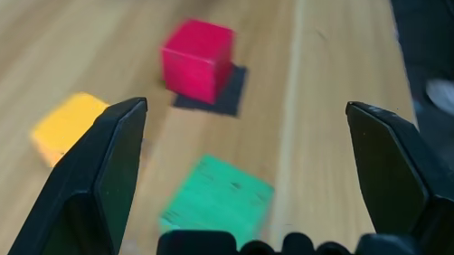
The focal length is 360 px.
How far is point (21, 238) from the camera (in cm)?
6.7
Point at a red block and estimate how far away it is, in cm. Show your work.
Location: (196, 54)
Opposite edges: (186, 95), (206, 22)
Size in the image = √((206 - 186)² + (95 - 22)²) = 76 px
Real size ≈ 5.7 cm
Depth = focal length · real size / size in the image = 360 · 5.7 / 76 = 27.0 cm
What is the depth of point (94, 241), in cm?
8.3
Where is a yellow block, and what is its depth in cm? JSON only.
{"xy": [55, 135], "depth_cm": 19.7}
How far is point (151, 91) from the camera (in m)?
0.28
